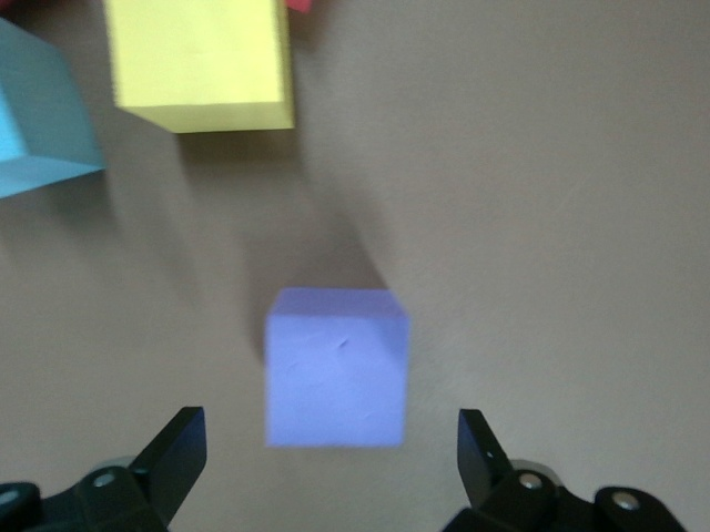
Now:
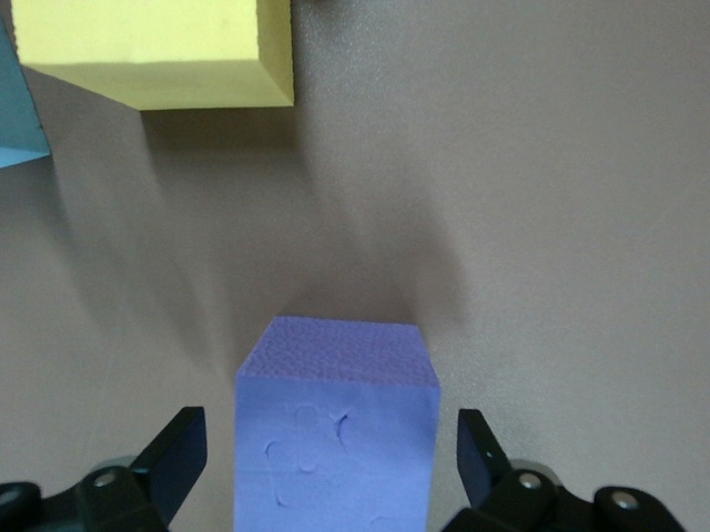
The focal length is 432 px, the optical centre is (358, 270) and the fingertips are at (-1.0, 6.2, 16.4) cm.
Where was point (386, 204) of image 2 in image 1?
[363, 200]
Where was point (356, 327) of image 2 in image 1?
[346, 292]
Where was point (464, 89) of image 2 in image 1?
[418, 114]
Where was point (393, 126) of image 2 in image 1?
[366, 142]
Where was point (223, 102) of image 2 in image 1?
[241, 127]
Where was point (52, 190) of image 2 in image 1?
[105, 195]
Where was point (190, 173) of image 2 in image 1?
[214, 180]
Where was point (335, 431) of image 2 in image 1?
[337, 354]
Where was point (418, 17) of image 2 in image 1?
[381, 62]
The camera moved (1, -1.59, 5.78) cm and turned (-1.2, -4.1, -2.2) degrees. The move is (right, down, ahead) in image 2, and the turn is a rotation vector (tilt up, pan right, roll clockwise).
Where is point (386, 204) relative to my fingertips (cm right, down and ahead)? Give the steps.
Match in image 1: (363, 200)
Lens distortion: small
Corrected for the turn = (363, 200) rotated by (1.2, 4.1, 2.2) degrees = (397, 191)
Disparity in y = 191 − 204 = -13 px
Pixels from centre = 191 − 270 = -79 px
Depth = (focal length × move down − pixels from centre × move ahead) / disparity = (432 × (-1.59) − (-79) × 5.78) / (-13) = (-686.88 − (-456.62)) / (-13) = -230.26 / (-13) = 17.7 cm
Right of the camera = (x − centre x) × depth / focal length = (386 − 358) × 17.7 / 432 = 1.1 cm
Down from the camera = (y − centre y) × depth / focal length = (204 − 270) × 17.7 / 432 = -2.7 cm
Offset = (right, down, depth) − fingertips = (1.1, -2.7, 17.7) − (-1.0, 6.2, 16.4) = (2.1, -8.9, 1.3) cm
Would the fingertips close on that exact spot? no
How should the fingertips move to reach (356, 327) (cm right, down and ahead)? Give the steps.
Match in image 1: (346, 292)
Lens distortion: small
Corrected for the turn = (346, 292) rotated by (1.2, 4.1, 2.2) degrees = (376, 283)
Disparity in y = 283 − 327 = -44 px
Pixels from centre = 283 − 270 = 13 px
Depth = (focal length × move down − pixels from centre × move ahead) / disparity = (432 × (-1.59) − 13 × 5.78) / (-44) = (-686.88 − 75.14) / (-44) = -762.02 / (-44) = 17.3 cm
Right of the camera = (x − centre x) × depth / focal length = (356 − 358) × 17.3 / 432 = -0.1 cm
Down from the camera = (y − centre y) × depth / focal length = (327 − 270) × 17.3 / 432 = 2.3 cm
Offset = (right, down, depth) − fingertips = (-0.1, 2.3, 17.3) − (-1.0, 6.2, 16.4) = (0.9, -3.9, 0.9) cm
Would the fingertips close on that exact spot? no
